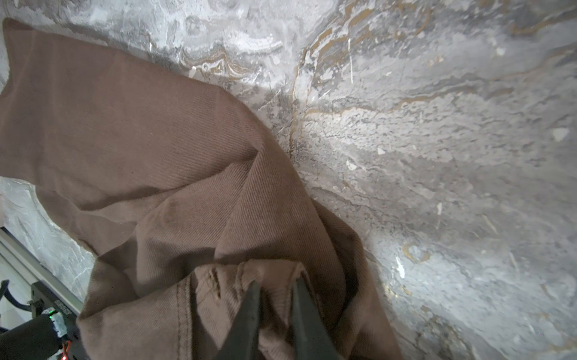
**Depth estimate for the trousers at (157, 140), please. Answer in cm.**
18.1 centimetres

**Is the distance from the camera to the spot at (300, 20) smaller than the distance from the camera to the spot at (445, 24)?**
no

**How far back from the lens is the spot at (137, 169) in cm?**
19.3 centimetres

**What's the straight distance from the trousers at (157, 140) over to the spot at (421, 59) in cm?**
20.3 centimetres

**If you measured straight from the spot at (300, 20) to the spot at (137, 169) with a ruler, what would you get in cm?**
18.5 centimetres

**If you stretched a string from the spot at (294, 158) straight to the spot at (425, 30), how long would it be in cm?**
10.3 centimetres

